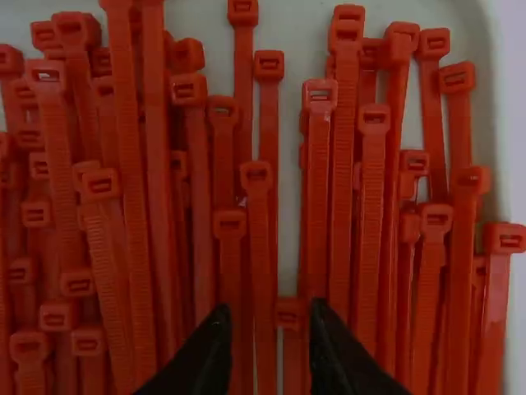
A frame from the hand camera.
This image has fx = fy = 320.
Reply with right or left: which side of the shallow white plastic dish seen at (x=486, y=26) is the strap seen at (x=256, y=173) on in the image?

left

Please state whether the shallow white plastic dish seen at (x=486, y=26) is down or up from the strap seen at (x=256, y=173) in the image frame.

up

